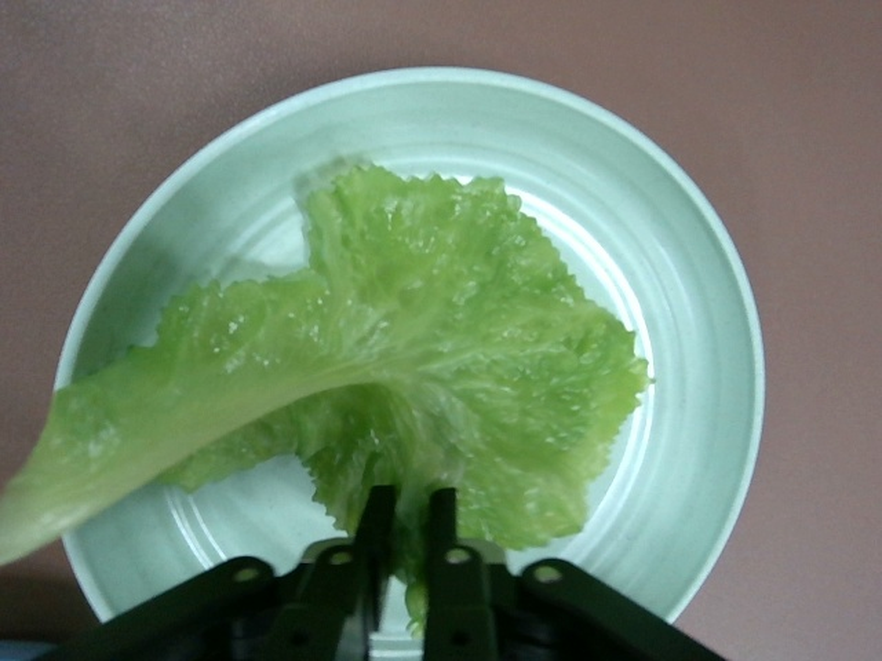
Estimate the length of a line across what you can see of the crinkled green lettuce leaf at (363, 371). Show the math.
Physical size ≈ 13.6 cm
Opposite edges: (117, 361), (645, 384)
Size in pixels = √((645 - 117)² + (384 - 361)²) = 529 px
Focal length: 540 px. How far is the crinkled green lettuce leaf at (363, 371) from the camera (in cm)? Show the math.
Depth = focal length × physical size / size in pixels = 540 × 13.6 / 529 = 13.9 cm
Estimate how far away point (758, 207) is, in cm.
18.9
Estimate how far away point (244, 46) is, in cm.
14.2
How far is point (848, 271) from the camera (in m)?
0.203
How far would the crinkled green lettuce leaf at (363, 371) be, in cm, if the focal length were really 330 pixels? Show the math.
Depth = focal length × physical size / size in pixels = 330 × 13.6 / 529 = 8.5 cm
